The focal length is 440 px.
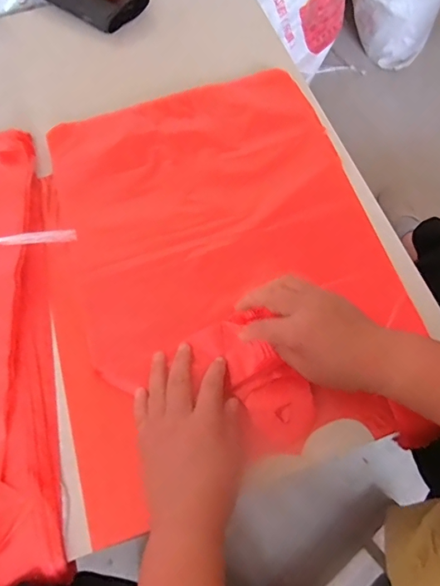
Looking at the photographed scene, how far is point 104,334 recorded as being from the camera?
0.495 metres

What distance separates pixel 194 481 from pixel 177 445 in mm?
35

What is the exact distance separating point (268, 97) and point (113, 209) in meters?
0.261

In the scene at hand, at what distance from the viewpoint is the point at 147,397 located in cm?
45.3

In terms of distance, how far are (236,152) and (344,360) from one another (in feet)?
1.025

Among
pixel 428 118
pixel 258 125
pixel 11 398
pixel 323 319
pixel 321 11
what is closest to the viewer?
pixel 323 319

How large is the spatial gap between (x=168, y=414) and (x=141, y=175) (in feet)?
1.014

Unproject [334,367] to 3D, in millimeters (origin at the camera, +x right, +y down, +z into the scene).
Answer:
(104, 67, 407)

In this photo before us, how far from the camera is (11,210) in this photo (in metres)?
0.554

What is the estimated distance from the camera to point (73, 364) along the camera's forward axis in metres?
0.485

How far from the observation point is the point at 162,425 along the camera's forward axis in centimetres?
42.3

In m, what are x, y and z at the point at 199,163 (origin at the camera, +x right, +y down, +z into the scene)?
(-0.028, -0.174, 0.573)

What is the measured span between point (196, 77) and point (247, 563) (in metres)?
0.832

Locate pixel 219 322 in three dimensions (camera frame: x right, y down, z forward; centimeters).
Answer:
(0.0, 3.1, 50.1)

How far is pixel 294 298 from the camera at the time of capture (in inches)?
16.58

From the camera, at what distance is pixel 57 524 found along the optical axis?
434mm

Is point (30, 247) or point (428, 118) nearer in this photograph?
point (30, 247)

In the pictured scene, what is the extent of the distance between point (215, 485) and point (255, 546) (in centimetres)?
47.9

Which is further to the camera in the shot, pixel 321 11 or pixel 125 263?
pixel 321 11

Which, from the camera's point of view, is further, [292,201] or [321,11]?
[321,11]

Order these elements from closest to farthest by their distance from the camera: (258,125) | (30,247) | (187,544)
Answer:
(187,544), (30,247), (258,125)

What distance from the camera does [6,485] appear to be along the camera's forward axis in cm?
43.6

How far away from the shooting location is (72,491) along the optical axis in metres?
0.448
